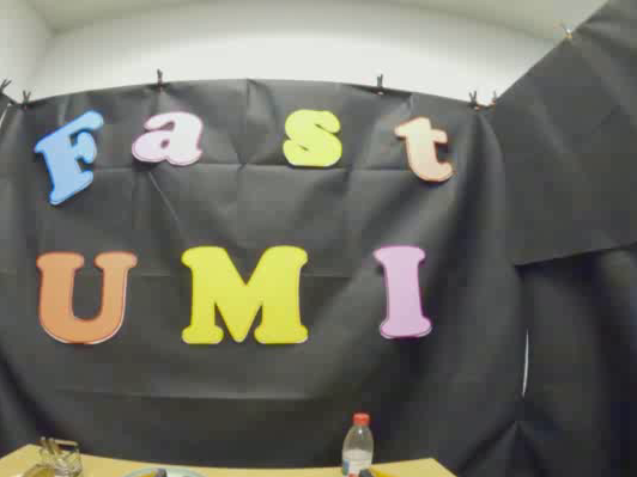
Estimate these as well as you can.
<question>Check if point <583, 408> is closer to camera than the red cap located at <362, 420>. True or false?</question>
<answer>false</answer>
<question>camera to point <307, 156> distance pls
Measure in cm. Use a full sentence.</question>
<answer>Point <307, 156> has a depth from the camera of 123.2 cm.</answer>
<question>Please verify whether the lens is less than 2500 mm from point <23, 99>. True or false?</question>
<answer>true</answer>
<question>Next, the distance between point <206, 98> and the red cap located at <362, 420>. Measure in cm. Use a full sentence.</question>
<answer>The red cap located at <362, 420> lies at a distance from point <206, 98> of about 123.1 cm.</answer>
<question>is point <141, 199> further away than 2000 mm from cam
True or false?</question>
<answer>false</answer>
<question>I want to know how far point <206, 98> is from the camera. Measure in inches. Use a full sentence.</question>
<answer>From the lens, point <206, 98> is about 49.0 in away.</answer>
